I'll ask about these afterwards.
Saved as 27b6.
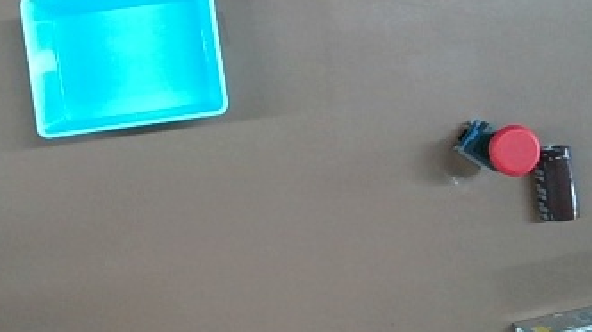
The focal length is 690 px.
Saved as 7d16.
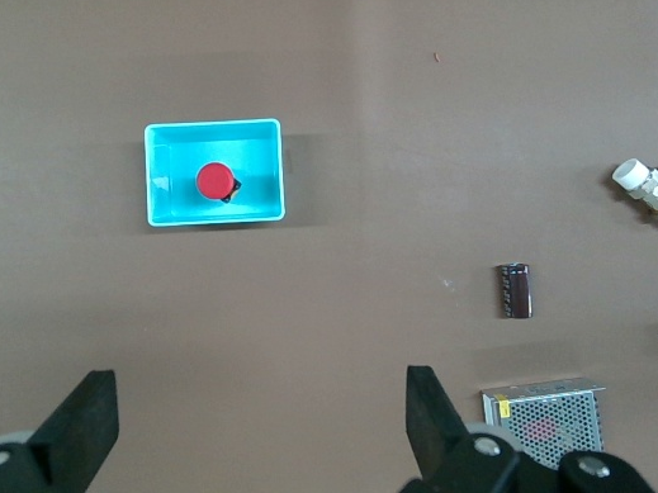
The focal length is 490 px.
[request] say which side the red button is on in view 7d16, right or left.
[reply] left
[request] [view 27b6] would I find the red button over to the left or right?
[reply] right
